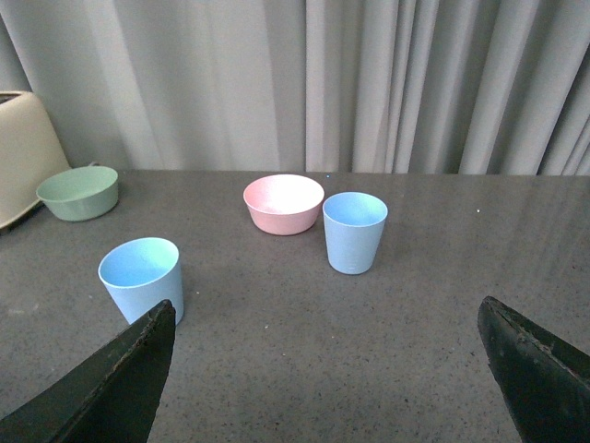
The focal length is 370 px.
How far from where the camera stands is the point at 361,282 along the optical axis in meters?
0.45

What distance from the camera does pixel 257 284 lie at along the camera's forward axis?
452mm

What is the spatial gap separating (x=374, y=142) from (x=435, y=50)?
0.570 ft

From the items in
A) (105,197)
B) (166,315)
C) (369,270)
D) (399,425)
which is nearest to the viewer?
(166,315)

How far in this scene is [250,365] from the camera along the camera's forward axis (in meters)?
0.36

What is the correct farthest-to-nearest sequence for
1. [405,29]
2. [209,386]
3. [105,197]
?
[105,197] → [405,29] → [209,386]

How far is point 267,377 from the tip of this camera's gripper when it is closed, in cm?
27.4

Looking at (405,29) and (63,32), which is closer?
(405,29)

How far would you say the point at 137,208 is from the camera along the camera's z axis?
2.012 ft

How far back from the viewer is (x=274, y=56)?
0.60 meters

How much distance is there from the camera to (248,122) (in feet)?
2.21

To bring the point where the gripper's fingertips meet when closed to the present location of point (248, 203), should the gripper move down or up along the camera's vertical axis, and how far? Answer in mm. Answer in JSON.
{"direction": "up", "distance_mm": 55}

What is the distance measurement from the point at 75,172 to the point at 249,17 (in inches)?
15.58

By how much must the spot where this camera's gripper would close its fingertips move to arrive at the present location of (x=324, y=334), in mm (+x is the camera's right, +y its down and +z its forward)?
(23, 92, 286)

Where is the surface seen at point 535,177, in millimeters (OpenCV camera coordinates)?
(459, -92, 696)

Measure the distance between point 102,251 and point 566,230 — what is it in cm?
67.9

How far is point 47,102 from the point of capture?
0.67m

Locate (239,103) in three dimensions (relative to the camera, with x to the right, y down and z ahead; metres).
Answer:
(-0.100, -0.218, 0.657)

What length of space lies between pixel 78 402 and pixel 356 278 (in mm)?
414

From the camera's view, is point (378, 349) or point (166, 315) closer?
point (166, 315)

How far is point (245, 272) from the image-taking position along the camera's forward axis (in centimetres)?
47.1

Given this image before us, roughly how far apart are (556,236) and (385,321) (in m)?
0.33

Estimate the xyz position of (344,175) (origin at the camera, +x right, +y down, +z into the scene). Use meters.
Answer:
(0.095, -0.096, 0.708)

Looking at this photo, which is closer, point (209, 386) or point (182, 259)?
point (209, 386)

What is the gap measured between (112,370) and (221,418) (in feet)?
0.92

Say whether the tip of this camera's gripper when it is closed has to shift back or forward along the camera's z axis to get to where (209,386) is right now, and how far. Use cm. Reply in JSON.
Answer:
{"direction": "forward", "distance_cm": 23.7}

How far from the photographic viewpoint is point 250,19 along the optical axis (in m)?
0.57
